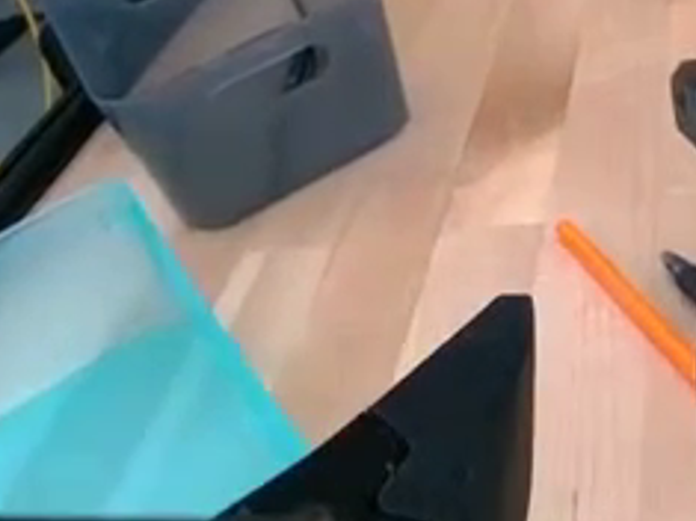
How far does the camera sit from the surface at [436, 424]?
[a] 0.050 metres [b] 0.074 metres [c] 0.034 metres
b
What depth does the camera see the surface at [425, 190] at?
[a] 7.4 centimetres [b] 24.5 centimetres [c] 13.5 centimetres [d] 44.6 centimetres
d
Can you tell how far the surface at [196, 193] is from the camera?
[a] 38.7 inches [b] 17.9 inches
b
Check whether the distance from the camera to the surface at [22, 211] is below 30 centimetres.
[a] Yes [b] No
b
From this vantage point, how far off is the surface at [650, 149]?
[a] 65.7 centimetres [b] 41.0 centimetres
b
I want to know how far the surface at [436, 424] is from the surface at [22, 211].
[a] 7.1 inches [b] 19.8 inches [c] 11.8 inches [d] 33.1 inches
b
